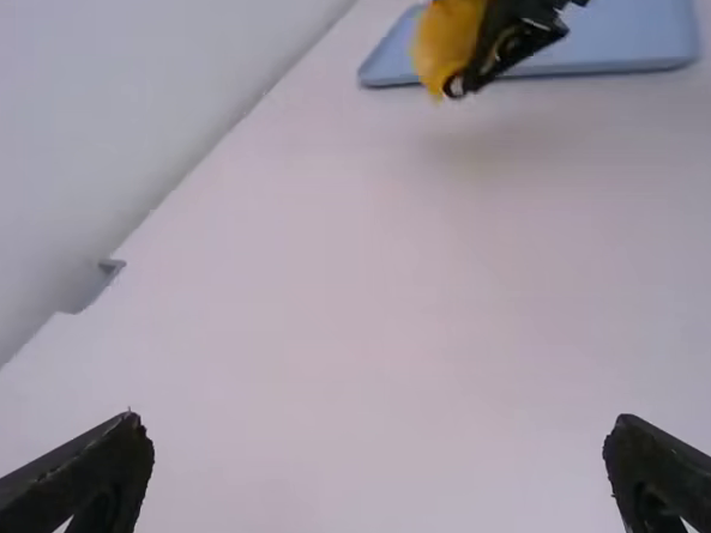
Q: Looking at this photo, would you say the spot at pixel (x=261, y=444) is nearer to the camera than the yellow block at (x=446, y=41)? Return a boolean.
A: true
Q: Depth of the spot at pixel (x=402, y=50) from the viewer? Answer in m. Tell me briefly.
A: Relative to the camera, the spot at pixel (x=402, y=50) sits at a depth of 0.647 meters.
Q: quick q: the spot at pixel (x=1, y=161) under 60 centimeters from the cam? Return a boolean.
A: true
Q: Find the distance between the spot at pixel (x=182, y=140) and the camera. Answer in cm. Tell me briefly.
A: The camera is separated from the spot at pixel (x=182, y=140) by 57.4 centimeters.
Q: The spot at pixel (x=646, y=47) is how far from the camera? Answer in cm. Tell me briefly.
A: Seen from the camera, the spot at pixel (x=646, y=47) lies at a depth of 48.3 centimeters.
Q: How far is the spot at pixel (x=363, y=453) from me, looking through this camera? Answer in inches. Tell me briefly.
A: The distance between the lens and the spot at pixel (x=363, y=453) is 10.2 inches.
